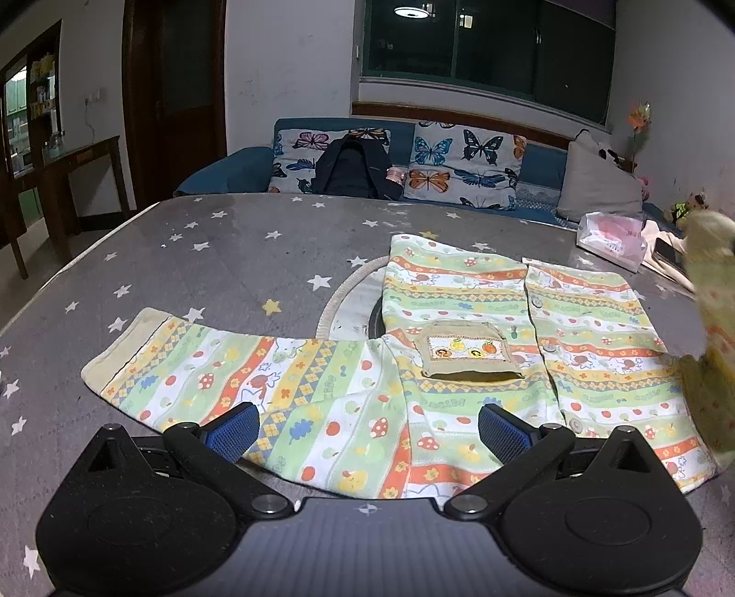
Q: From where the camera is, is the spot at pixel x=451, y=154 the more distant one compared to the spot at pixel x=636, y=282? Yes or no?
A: Yes
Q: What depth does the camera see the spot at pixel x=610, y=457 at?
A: 6.4 cm
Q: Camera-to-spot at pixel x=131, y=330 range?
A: 24.7 cm
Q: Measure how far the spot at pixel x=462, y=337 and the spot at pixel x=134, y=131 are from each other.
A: 257.9 cm
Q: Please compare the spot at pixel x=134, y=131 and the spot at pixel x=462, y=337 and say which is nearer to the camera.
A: The spot at pixel x=462, y=337
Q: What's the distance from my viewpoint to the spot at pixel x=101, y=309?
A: 28.1 cm
